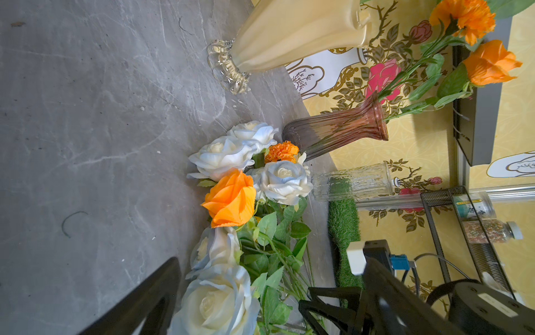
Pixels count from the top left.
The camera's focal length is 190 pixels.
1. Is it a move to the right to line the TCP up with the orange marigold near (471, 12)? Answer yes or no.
yes
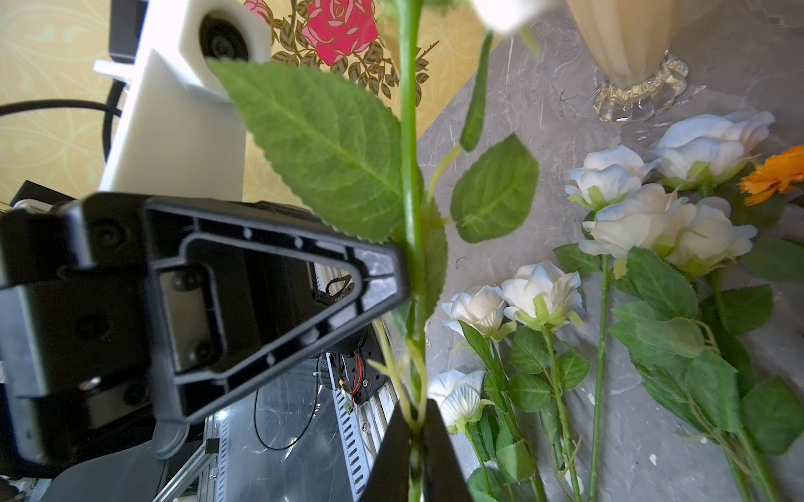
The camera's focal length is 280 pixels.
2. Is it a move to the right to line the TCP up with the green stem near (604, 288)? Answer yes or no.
yes
